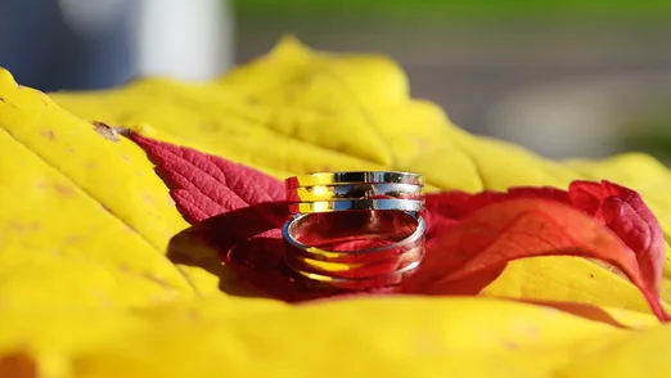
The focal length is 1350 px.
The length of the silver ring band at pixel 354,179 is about 2.1 cm.
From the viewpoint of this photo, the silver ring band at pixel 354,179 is 20.8 cm away.
